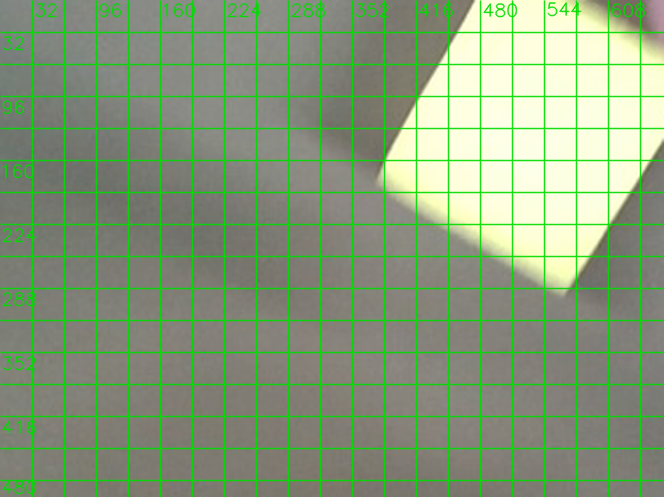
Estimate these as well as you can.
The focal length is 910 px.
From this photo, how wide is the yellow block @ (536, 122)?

5.8 centimeters, roughly.

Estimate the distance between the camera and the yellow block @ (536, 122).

Roughly 22.7 centimeters.

